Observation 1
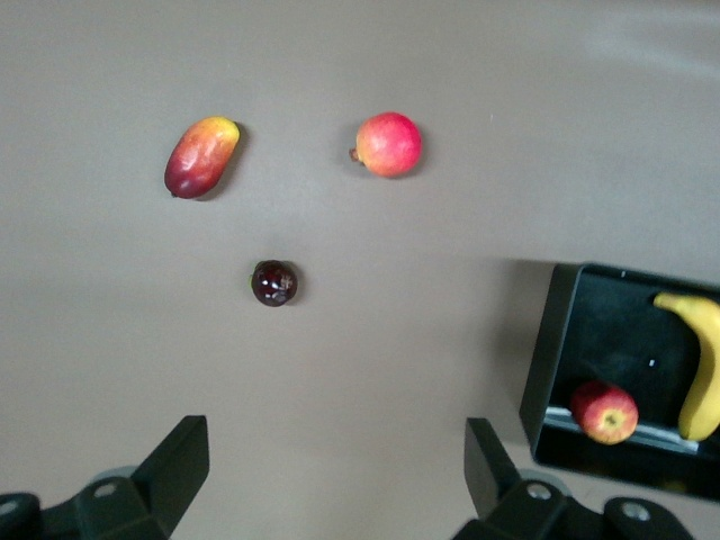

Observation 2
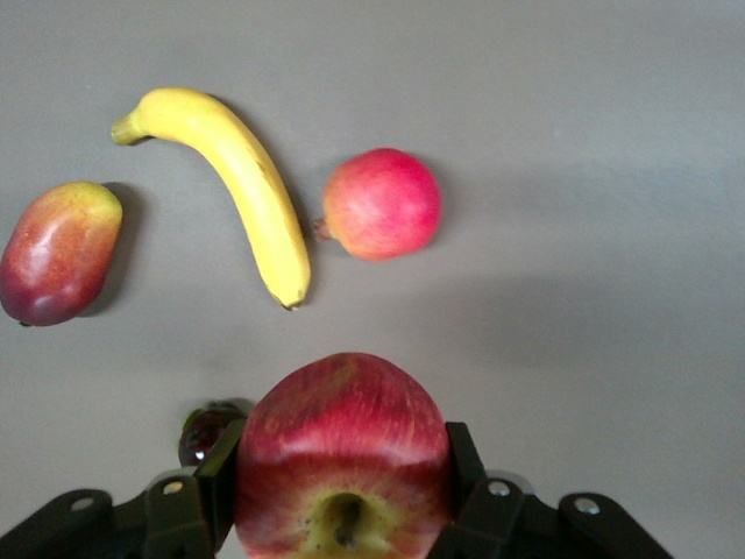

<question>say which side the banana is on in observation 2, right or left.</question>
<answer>Left.</answer>
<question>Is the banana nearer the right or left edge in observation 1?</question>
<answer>Right.</answer>
